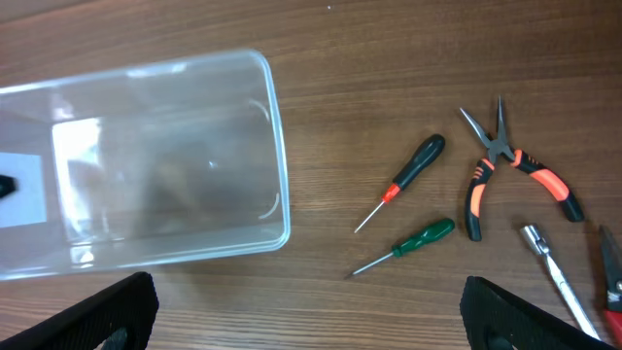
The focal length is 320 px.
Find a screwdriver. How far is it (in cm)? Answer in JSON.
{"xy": [441, 227], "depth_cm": 34.3}
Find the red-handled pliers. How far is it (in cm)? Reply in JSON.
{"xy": [609, 249], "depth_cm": 31.9}
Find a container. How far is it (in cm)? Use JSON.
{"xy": [143, 150], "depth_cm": 45.1}
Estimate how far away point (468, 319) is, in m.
0.092
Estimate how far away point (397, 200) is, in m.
0.375
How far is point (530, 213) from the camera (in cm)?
34.1
